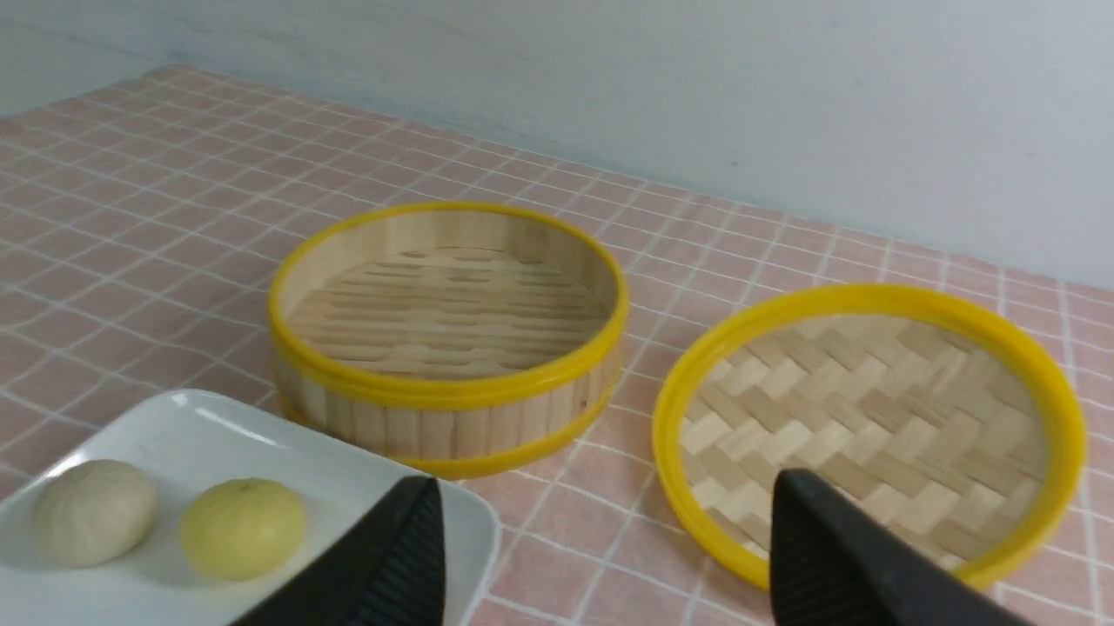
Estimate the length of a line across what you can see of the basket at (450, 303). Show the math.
True span ≈ 20.1 cm
Opposite edges: (273, 340), (619, 340)
Span in the image = 619 − 273 = 346 px
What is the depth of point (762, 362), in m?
0.510
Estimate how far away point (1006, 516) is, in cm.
39.2
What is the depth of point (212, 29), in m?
0.967
